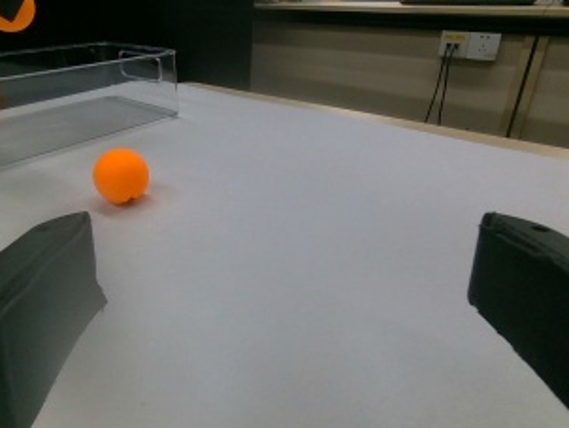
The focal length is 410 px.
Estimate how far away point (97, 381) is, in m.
0.171
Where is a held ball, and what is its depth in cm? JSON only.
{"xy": [25, 14], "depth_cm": 30.6}
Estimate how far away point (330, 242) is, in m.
0.256
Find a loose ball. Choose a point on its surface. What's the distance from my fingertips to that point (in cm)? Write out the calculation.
Where the fingertips would meet: pixel (276, 225), depth ≈ 11.2 cm
Loose ball: pixel (121, 176), depth ≈ 28.4 cm
Ahead = object depth - fingertip depth = 28.4 - 11.2 = 17.2 cm
Right of the fingertips ≈ -9.4 cm
Down from the fingertips ≈ -2.4 cm
Straight-line distance = sqrt(ahead^2 + right^2 + down^2) = sqrt(17.2^2 + (-9.4)^2 + (-2.4)^2) = 19.7 cm
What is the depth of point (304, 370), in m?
0.172
